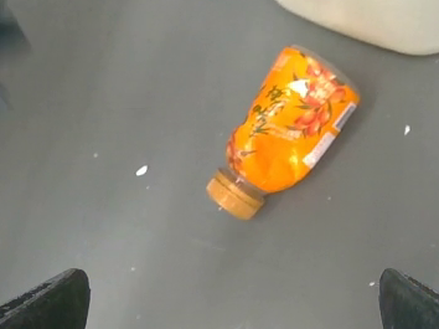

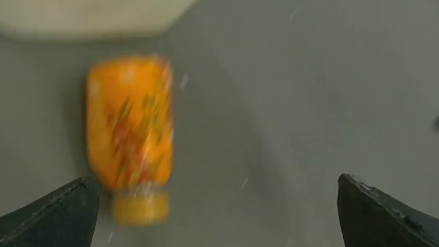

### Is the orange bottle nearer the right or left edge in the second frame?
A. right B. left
B. left

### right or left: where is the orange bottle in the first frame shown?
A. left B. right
B. right

